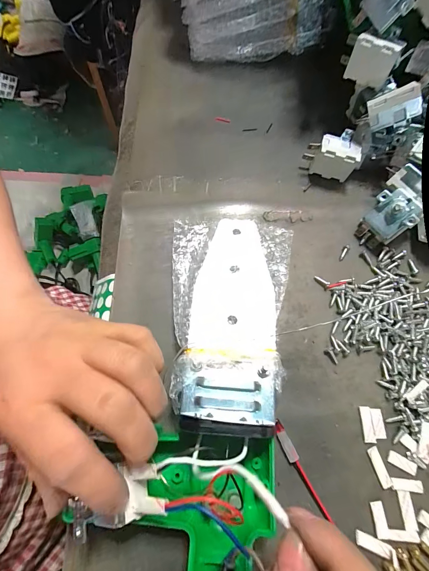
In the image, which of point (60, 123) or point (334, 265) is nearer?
point (334, 265)

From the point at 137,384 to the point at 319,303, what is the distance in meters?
0.158

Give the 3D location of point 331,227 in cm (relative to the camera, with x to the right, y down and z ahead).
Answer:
(10.5, -5.3, 25.4)

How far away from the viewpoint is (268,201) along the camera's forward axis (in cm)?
25.7

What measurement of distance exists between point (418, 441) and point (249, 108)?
0.329 meters

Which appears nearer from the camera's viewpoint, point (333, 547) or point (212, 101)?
point (333, 547)

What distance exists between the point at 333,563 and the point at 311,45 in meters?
0.433

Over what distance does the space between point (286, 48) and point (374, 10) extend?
113mm

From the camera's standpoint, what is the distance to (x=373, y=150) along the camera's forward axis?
25.3cm

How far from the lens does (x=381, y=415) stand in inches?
7.66

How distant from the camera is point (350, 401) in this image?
0.659 ft

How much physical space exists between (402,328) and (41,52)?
1810 millimetres

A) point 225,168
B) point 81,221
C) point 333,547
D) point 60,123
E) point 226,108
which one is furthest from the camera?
point 60,123

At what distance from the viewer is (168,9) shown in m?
0.354

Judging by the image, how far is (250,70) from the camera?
323 mm

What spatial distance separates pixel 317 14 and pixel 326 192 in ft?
0.658

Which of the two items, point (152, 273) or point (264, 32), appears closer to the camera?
point (152, 273)

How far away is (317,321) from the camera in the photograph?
222 millimetres

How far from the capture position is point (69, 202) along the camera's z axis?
1.080 metres

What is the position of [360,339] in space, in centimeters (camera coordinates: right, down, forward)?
(11.2, 4.1, 21.4)

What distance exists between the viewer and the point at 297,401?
0.659ft

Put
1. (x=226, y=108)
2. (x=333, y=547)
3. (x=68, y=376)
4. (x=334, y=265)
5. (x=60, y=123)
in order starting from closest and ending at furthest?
1. (x=333, y=547)
2. (x=68, y=376)
3. (x=334, y=265)
4. (x=226, y=108)
5. (x=60, y=123)

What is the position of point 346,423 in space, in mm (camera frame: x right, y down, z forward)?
(91, 96, 195)
